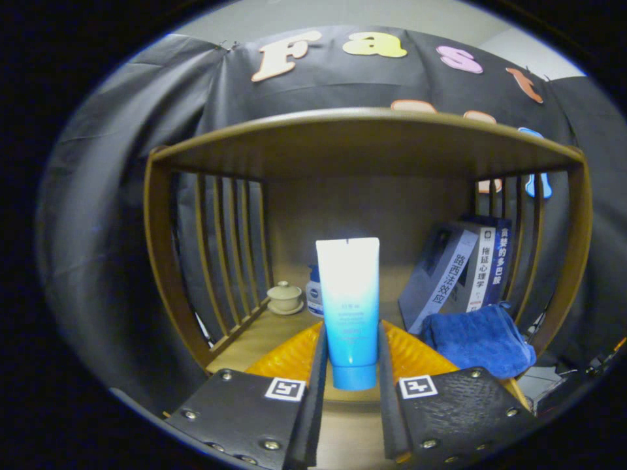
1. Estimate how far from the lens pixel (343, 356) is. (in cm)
It's 11.0 centimetres away.
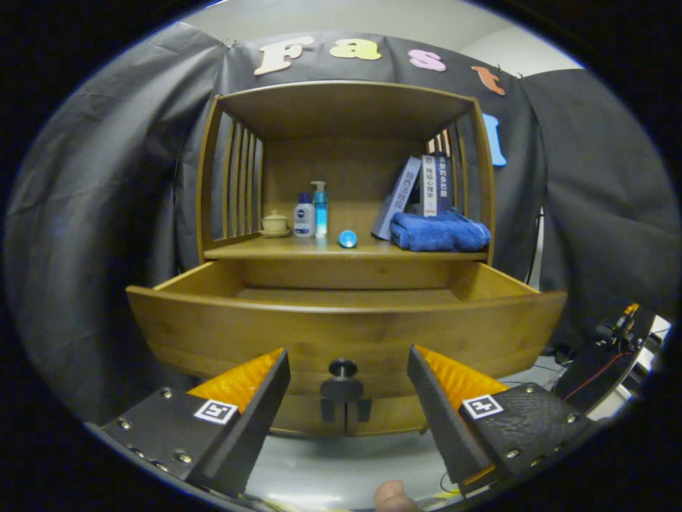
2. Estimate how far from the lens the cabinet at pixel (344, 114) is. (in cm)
It's 47.7 centimetres away.
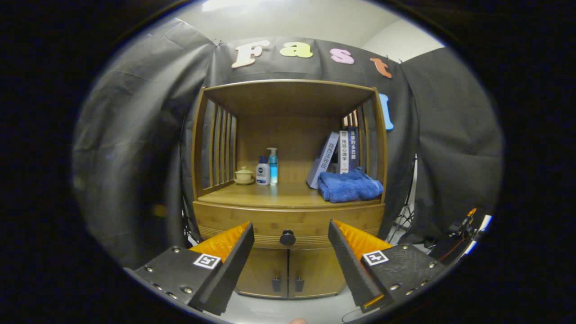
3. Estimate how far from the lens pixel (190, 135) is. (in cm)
It's 62.3 centimetres away.
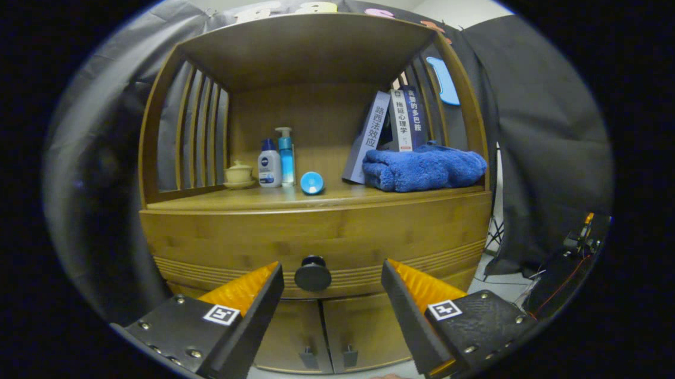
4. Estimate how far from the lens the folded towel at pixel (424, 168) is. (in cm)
It's 23.4 centimetres away.
